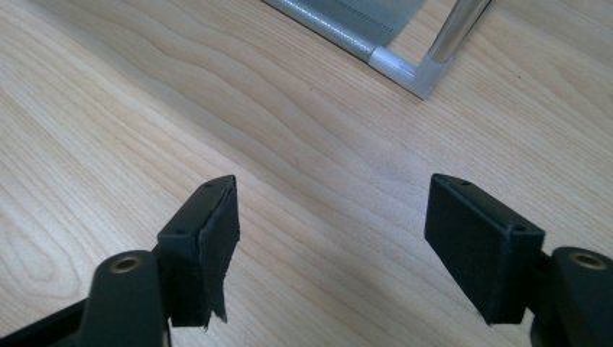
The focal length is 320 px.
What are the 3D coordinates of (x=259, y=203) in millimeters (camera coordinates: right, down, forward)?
(-21, 14, 145)

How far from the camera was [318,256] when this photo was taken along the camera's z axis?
13.7 cm

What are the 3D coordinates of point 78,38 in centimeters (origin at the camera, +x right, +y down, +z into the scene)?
(-12.7, -7.5, 17.4)

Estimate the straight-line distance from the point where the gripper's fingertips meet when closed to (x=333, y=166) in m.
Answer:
0.040

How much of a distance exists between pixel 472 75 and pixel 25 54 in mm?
243

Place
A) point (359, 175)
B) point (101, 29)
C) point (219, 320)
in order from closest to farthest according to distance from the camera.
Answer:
1. point (219, 320)
2. point (359, 175)
3. point (101, 29)

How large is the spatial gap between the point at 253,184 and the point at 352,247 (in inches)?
2.11

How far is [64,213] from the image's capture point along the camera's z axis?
0.465 ft

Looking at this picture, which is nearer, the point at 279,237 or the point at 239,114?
the point at 279,237

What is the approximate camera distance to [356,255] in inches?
5.43

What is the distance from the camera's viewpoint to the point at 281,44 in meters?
0.175

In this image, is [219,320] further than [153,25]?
No

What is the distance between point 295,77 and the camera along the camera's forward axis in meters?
0.168

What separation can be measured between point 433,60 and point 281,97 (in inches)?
2.95

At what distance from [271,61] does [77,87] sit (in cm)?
10.2

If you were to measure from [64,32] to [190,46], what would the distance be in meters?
0.072

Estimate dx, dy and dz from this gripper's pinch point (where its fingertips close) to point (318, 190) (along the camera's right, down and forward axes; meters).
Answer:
(-0.003, 0.001, 0.035)

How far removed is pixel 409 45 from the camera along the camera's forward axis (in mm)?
175

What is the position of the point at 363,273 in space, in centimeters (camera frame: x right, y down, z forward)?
(2.5, 4.3, 13.5)

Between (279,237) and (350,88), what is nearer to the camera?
(279,237)

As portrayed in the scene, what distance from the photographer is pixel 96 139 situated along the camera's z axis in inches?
6.06

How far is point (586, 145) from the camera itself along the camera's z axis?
0.157 m

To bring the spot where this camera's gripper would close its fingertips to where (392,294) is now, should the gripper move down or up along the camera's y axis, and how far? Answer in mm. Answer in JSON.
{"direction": "down", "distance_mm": 45}

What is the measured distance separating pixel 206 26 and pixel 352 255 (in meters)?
0.148

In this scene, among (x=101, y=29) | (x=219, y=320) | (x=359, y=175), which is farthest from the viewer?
(x=101, y=29)

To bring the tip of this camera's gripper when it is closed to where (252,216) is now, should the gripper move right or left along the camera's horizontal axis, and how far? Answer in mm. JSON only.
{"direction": "left", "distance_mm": 33}

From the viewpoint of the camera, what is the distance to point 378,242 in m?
0.140
